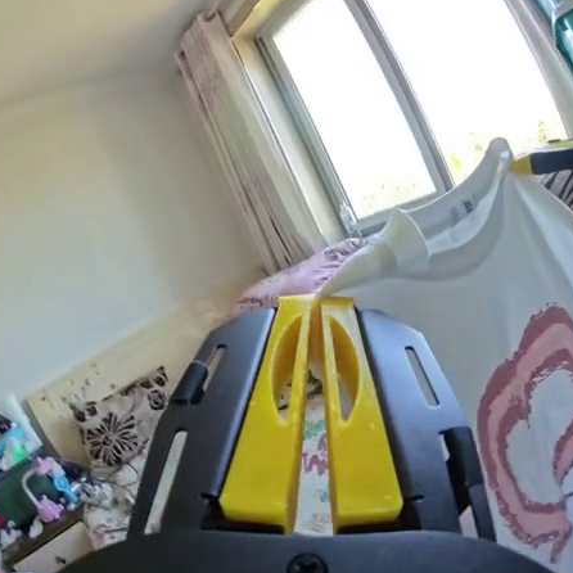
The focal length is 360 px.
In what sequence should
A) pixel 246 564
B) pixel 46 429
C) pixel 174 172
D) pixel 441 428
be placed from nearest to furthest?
pixel 246 564, pixel 441 428, pixel 46 429, pixel 174 172

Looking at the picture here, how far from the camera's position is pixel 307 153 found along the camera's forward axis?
2.339 meters

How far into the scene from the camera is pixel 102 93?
96.09 inches

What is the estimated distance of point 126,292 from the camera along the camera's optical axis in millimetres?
2450

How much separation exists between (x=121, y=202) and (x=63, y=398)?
4.714ft

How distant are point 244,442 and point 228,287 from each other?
279.4 cm

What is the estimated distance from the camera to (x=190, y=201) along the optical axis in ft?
9.074

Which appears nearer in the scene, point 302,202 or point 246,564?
point 246,564

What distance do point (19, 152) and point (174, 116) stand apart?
1.261 m

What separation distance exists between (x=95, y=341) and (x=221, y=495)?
2617 mm

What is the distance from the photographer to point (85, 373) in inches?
87.48

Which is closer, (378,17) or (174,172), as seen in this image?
(378,17)

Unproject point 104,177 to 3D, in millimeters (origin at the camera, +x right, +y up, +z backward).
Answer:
(-1360, 796, -2434)

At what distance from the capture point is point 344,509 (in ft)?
0.195

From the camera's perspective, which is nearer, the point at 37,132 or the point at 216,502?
the point at 216,502

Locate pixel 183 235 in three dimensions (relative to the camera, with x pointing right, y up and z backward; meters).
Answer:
(-0.800, 0.388, -2.706)

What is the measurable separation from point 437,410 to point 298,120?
253.3cm

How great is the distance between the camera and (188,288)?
2.681 m

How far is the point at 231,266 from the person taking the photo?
9.448 ft

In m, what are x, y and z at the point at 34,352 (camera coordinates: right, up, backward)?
(-1.703, -0.434, -2.075)

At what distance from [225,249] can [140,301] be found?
78.4 cm

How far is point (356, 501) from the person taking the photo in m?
0.060

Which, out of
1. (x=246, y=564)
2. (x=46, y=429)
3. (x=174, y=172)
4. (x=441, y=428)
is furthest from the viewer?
(x=174, y=172)
